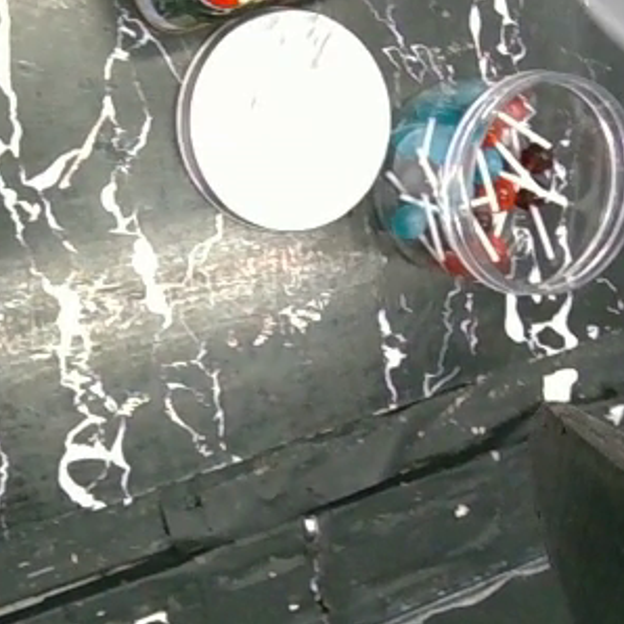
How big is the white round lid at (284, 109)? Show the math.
True size ≈ 8.0 cm
Opposite edges: (284, 11), (284, 229)
Apparent size = 229 − 11 = 218 px
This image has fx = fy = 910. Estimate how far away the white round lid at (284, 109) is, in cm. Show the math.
Depth = focal length × true size / apparent size = 910 × 8.0 / 218 = 33.4 cm
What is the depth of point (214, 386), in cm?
36.0
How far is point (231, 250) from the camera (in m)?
0.353
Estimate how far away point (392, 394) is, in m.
0.394
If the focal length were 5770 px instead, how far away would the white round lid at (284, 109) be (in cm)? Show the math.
Depth = focal length × true size / apparent size = 5770 × 8.0 / 218 = 211.7 cm
